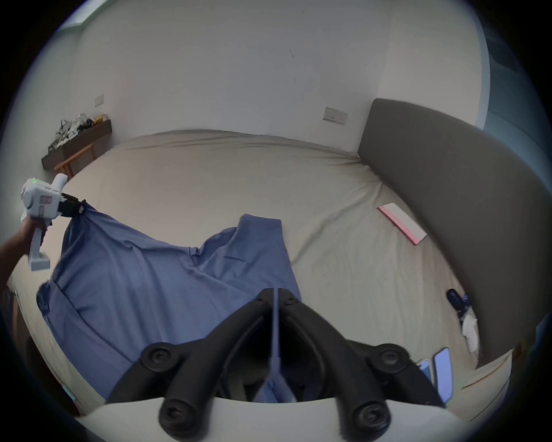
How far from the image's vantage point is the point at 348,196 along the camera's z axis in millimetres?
586

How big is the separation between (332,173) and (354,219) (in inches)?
13.27

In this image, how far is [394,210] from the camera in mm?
569

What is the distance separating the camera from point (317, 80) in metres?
0.81

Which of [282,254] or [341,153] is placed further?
[341,153]

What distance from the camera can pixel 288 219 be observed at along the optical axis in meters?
0.43

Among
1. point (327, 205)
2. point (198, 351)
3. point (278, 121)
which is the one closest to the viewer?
point (198, 351)

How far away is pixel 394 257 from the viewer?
0.38 meters

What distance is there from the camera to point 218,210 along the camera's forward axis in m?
0.42

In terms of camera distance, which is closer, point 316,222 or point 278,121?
point 316,222

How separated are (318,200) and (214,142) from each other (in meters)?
0.73

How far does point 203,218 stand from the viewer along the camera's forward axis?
0.39 meters

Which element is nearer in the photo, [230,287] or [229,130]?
[230,287]

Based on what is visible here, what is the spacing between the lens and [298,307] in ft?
0.27

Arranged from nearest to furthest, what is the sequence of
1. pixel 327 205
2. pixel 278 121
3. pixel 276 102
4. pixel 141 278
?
1. pixel 141 278
2. pixel 327 205
3. pixel 276 102
4. pixel 278 121

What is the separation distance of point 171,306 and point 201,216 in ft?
0.78

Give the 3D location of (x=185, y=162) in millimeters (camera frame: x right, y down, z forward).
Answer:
(-403, -260, 620)

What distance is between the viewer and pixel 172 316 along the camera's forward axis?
210mm

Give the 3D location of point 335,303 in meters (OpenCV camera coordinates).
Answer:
(0.113, 0.157, 0.272)

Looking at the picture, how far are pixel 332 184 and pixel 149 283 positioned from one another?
67.6cm

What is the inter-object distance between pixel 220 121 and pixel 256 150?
49.8 cm

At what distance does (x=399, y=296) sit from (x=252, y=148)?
0.89 meters

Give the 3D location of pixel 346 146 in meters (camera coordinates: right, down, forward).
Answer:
(0.557, -0.594, 1.132)
